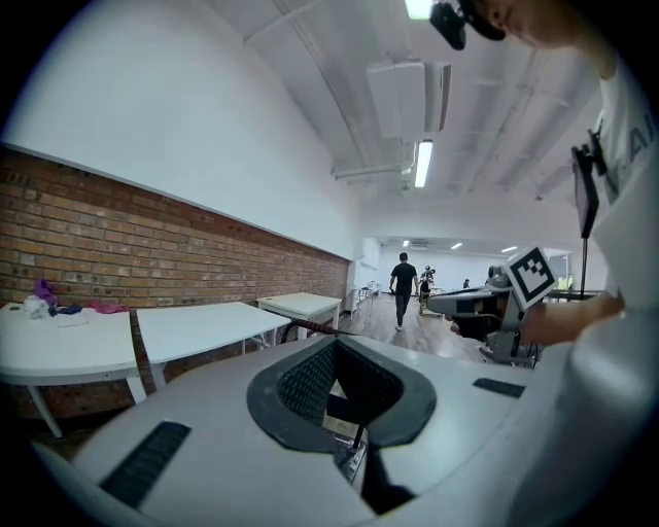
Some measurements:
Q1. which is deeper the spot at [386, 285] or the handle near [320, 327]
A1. The spot at [386, 285].

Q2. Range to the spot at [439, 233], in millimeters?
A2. 3177 millimeters.

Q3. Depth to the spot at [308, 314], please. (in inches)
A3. 46.2 inches.

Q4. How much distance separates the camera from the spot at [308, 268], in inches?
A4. 87.3 inches.

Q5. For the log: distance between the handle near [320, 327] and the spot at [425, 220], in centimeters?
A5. 370.1 centimeters.

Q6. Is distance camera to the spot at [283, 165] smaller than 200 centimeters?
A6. Yes.

